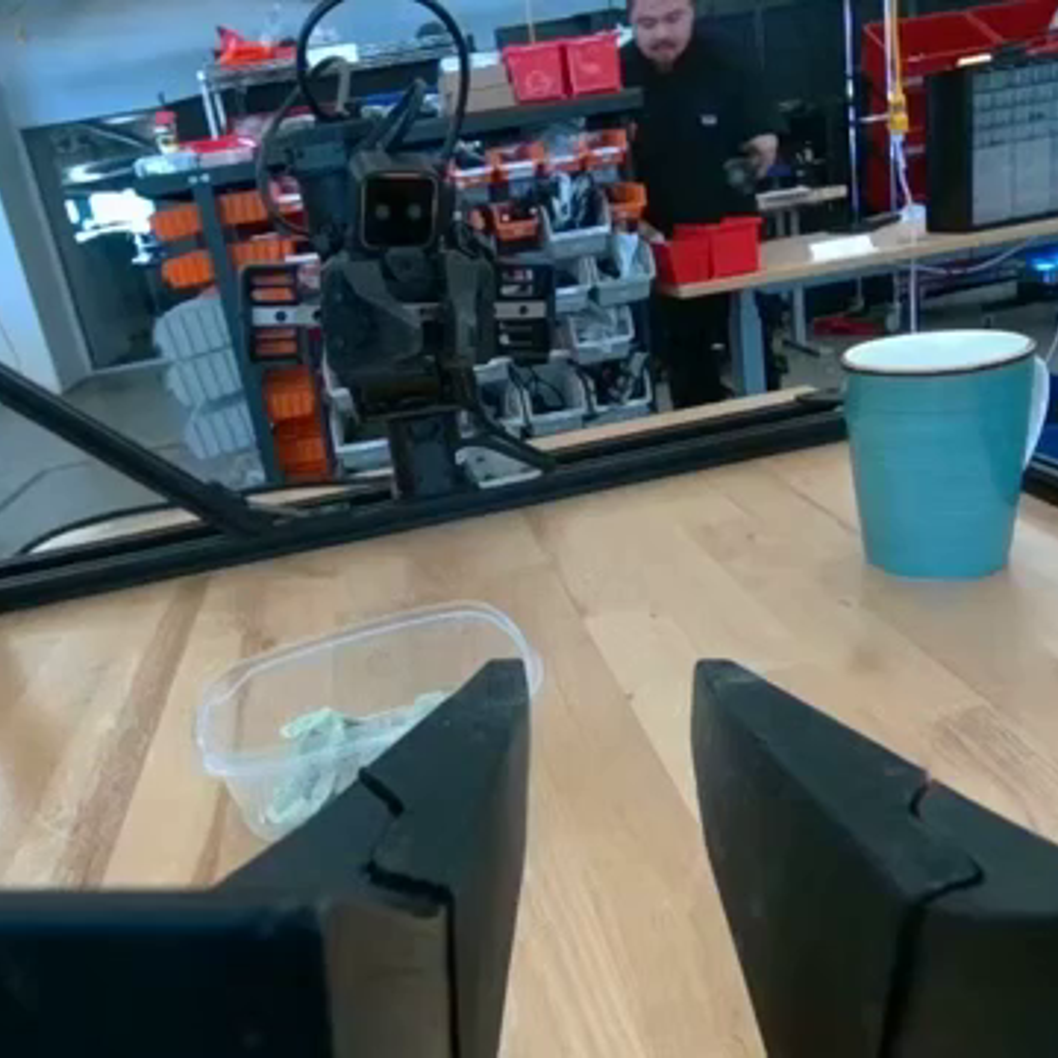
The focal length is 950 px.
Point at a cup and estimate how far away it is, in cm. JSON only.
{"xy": [950, 386], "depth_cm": 46.5}
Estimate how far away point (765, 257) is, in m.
2.319
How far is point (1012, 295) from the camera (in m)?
4.027
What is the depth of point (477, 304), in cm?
55.9
